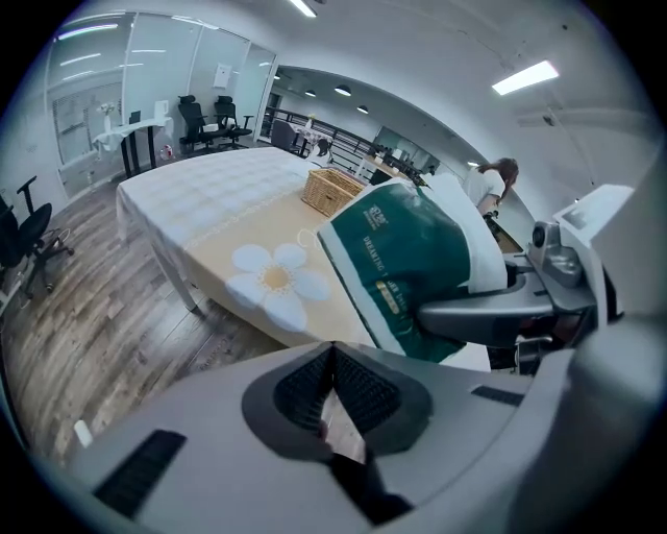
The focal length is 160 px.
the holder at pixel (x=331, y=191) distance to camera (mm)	394
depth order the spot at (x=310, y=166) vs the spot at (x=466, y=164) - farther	spot at (x=466, y=164)
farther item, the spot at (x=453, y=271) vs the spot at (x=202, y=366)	spot at (x=202, y=366)
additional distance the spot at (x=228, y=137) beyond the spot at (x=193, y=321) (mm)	1420
